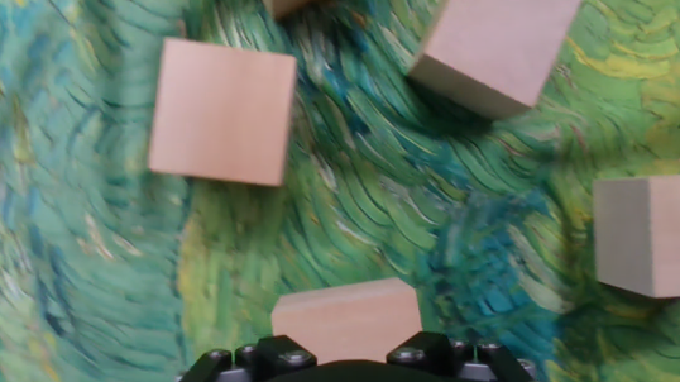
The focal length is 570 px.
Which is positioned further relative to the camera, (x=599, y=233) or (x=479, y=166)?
(x=599, y=233)

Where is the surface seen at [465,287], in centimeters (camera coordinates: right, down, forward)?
(7.1, 5.5, 32.1)

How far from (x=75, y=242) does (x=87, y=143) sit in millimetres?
53

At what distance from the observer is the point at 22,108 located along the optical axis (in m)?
0.307

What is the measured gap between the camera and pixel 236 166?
0.846 ft

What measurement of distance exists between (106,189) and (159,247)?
41mm

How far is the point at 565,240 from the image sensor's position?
0.318 m

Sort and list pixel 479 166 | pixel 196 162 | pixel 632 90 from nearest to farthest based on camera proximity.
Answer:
1. pixel 196 162
2. pixel 479 166
3. pixel 632 90

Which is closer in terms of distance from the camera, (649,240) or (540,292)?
(649,240)

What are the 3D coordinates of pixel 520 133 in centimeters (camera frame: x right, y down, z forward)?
(9.6, -3.1, 30.1)

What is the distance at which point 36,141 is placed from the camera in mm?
309

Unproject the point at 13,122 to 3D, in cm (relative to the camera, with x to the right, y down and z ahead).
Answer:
(-17.1, -3.6, 30.7)

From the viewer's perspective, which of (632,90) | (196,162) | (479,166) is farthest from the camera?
(632,90)

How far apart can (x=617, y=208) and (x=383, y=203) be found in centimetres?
12.5

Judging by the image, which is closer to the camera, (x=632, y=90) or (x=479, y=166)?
(x=479, y=166)

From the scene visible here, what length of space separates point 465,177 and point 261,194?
11.1 centimetres

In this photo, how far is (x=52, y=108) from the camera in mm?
309

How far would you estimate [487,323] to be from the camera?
1.058ft

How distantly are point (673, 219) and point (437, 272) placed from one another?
12.1 centimetres

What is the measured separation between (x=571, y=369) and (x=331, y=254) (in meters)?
0.150

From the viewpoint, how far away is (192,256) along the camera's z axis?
314mm

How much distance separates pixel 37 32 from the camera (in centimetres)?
30.7

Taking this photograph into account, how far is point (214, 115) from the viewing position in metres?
0.257
